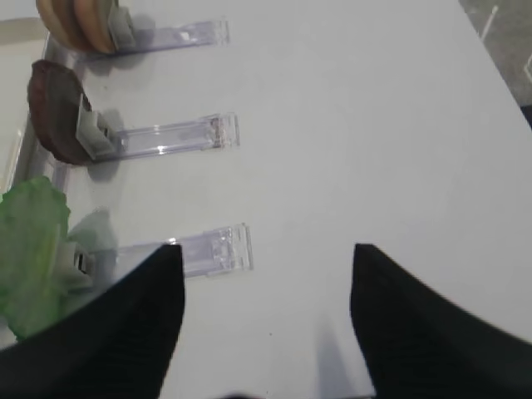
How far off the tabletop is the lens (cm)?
About 31.3 centimetres.
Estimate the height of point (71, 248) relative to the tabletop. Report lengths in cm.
About 3.7 centimetres.
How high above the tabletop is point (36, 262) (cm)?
About 6.1 centimetres.
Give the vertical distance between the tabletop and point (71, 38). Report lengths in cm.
About 4.9 centimetres.
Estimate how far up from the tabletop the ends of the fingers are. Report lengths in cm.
About 19.5 centimetres.
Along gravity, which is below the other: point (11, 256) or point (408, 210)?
Point (408, 210).
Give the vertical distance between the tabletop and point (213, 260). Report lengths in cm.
About 0.0 centimetres.
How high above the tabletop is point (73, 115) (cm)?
About 4.9 centimetres.
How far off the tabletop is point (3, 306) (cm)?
About 8.5 centimetres.
